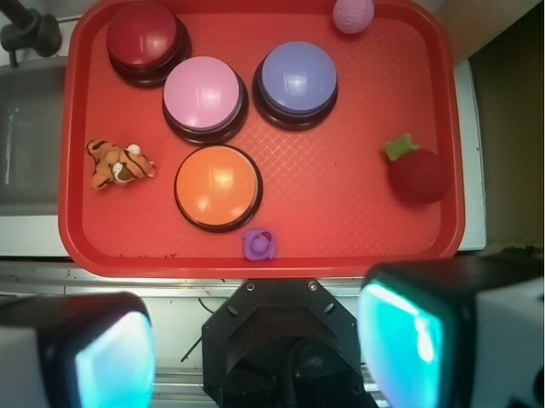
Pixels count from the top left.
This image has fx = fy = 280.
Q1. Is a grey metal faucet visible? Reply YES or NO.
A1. YES.

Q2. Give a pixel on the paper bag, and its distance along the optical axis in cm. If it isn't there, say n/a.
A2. n/a

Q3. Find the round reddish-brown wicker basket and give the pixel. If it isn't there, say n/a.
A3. n/a

